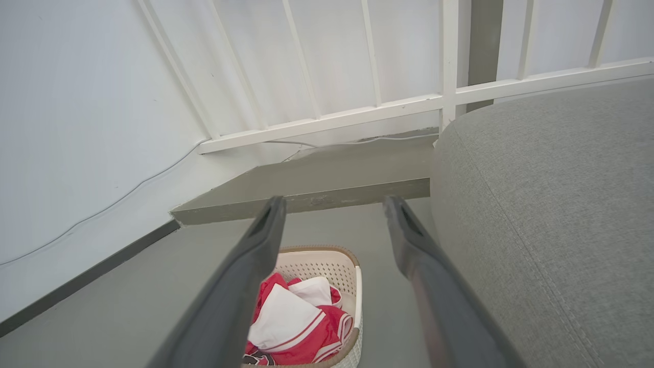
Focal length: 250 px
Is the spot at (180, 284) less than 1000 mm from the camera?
yes
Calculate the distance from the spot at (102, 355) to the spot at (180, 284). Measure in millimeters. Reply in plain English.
Around 233 mm, point to point.
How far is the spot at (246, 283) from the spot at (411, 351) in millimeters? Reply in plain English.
It's about 508 mm.
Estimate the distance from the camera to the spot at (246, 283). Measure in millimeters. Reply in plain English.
The camera is 72 mm from the spot at (246, 283).
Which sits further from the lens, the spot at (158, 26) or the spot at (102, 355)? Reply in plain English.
the spot at (158, 26)
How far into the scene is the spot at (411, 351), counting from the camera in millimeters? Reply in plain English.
Roughly 455 mm.
